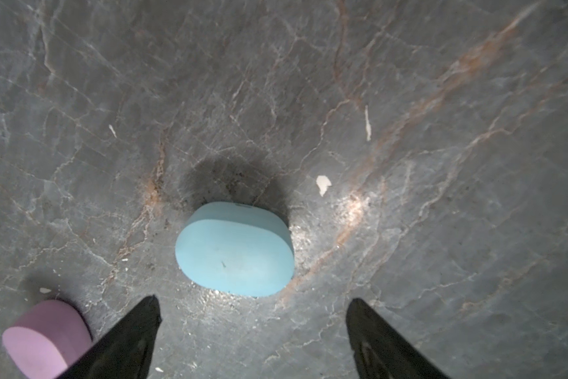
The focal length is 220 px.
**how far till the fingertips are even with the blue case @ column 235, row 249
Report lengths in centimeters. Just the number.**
1.9

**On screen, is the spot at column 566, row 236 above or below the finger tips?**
above

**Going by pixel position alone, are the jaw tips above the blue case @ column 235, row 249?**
no

